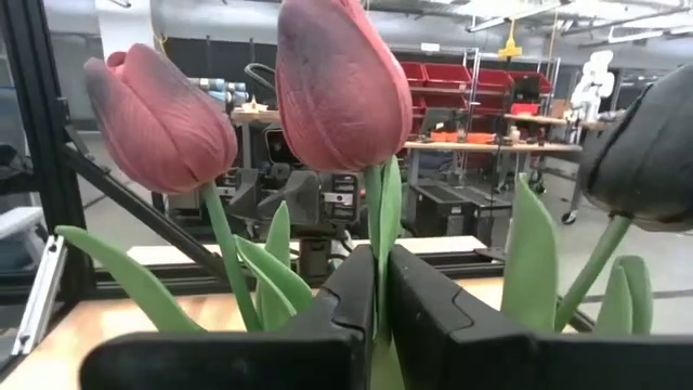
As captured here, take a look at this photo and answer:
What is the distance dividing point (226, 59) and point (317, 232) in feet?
14.123

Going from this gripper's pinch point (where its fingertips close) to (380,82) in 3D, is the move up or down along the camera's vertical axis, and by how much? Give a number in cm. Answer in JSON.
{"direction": "up", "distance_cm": 4.7}

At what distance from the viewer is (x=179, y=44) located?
4194 millimetres

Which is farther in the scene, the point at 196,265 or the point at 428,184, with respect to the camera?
the point at 428,184

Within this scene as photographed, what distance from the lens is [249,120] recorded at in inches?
96.91

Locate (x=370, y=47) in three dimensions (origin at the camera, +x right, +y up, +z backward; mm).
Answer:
(6, 38, -87)

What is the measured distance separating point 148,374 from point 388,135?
0.072 metres

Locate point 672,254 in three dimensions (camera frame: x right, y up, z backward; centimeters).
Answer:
(259.2, -45.7, -275.7)

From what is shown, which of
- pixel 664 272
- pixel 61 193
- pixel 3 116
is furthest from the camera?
pixel 664 272

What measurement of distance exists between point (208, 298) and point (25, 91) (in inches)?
14.29

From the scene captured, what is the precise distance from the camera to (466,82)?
4322 millimetres

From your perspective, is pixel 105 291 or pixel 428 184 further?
pixel 428 184

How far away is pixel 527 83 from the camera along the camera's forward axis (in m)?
4.416

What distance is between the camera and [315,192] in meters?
0.381

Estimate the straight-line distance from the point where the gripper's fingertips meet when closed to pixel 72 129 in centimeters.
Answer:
53.7

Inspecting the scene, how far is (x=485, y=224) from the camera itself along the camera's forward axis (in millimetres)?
2203

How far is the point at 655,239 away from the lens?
3.019 meters

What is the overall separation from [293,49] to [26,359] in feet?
1.780

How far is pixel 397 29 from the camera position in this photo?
4.583 metres

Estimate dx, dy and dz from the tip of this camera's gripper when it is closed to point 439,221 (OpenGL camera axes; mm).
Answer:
(559, -137, -2077)

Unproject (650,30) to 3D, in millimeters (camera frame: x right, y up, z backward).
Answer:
(3775, 2072, -4321)

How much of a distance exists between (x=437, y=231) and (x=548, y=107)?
2765 millimetres

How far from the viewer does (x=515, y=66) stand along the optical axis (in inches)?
180.28

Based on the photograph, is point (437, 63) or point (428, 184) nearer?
point (428, 184)

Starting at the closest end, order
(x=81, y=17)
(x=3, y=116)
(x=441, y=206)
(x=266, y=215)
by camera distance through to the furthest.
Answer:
(x=266, y=215), (x=3, y=116), (x=441, y=206), (x=81, y=17)

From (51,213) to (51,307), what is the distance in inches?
4.99

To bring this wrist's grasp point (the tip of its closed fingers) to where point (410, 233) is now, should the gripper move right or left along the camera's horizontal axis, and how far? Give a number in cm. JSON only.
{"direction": "right", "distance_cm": 41.2}
